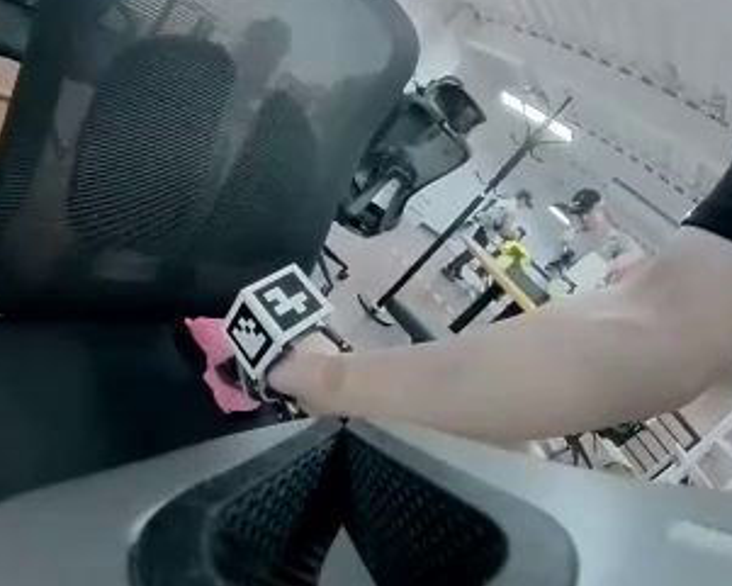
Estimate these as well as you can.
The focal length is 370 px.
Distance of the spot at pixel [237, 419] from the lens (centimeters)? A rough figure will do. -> 42 centimeters
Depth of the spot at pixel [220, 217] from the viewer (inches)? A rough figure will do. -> 15 inches
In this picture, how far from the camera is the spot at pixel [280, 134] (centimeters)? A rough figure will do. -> 39 centimeters
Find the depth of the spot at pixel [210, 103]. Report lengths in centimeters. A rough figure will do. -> 31 centimeters
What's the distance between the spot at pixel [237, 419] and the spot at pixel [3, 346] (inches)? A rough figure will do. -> 11 inches
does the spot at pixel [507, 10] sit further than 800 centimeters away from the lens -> No
